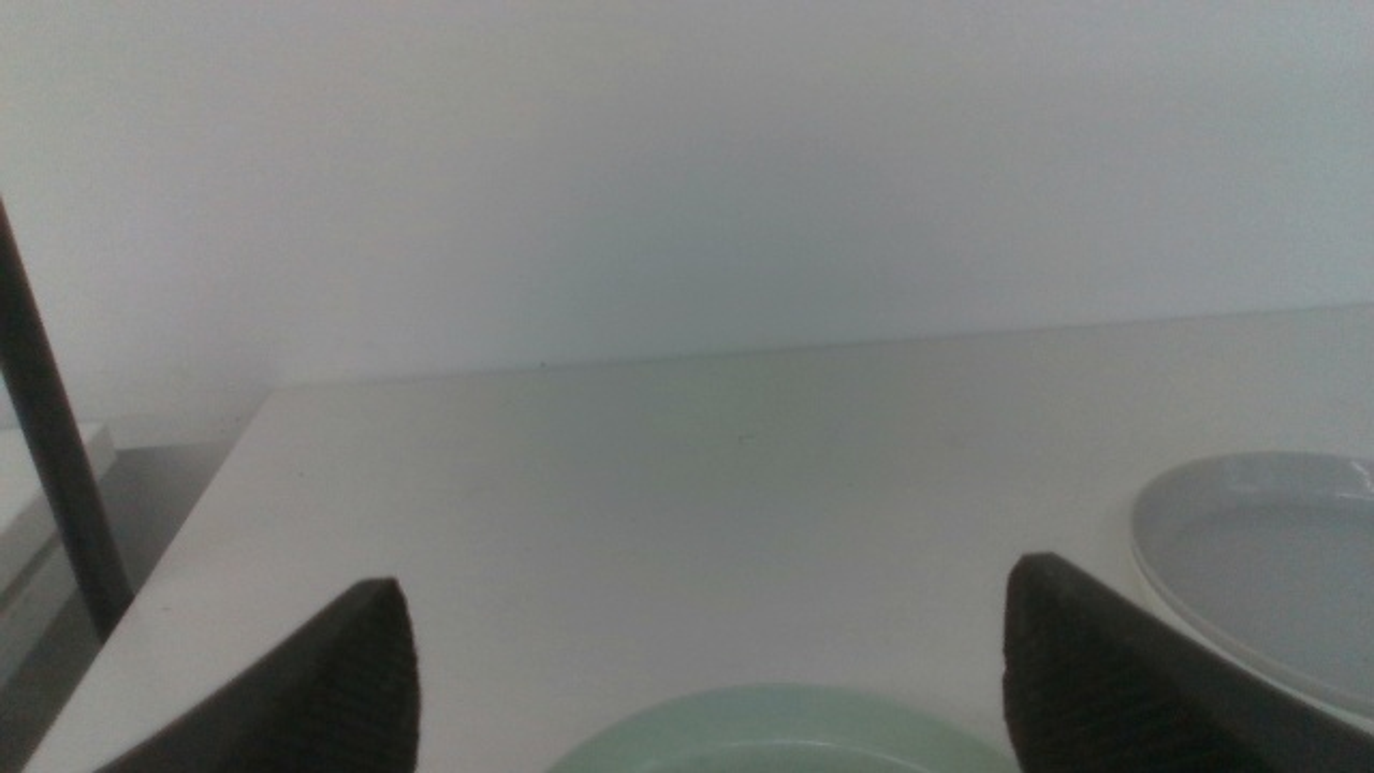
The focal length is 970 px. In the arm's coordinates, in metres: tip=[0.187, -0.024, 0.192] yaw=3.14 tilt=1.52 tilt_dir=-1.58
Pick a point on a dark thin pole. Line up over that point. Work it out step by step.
Dark thin pole: pixel (44, 409)
Spot straight below the gripper: below the image
Error right in the image: about -0.254 m
Error up in the image: about 0.251 m
Image right, in the arm's axes = (cos(yaw), sin(yaw)) = (cos(3.14), sin(3.14)) = (-1.000, 0.002)
Image up, in the arm's axes = (-sin(yaw), cos(yaw)) = (-0.002, -1.000)
Move = error right * image right + error up * image up = -0.254 * (-1.000, 0.002) + 0.251 * (-0.002, -1.000) = (0.253, -0.252) m
New position = tip + move = (0.187, -0.024) + (0.253, -0.252) = (0.440, -0.276) m
Distance to move = sqrt(0.253^2 + (-0.252)^2) = 0.357 m
Lined up before the move (within 0.02 m)? 0.357 >= 0.02, so no
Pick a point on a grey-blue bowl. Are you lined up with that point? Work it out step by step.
Grey-blue bowl: pixel (1267, 567)
Spot straight below the gripper: below the image
Error right in the image: about 0.250 m
Error up in the image: about 0.259 m
Image right, in the arm's axes = (cos(yaw), sin(yaw)) = (cos(3.14), sin(3.14)) = (-1.000, 0.002)
Image up, in the arm's axes = (-sin(yaw), cos(yaw)) = (-0.002, -1.000)
Move = error right * image right + error up * image up = 0.250 * (-1.000, 0.002) + 0.259 * (-0.002, -1.000) = (-0.251, -0.259) m
New position = tip + move = (0.187, -0.024) + (-0.251, -0.259) = (-0.064, -0.283) m
Distance to move = sqrt((-0.251)^2 + (-0.259)^2) = 0.361 m
Lined up (within 0.02 m)? 0.361 >= 0.02, so no
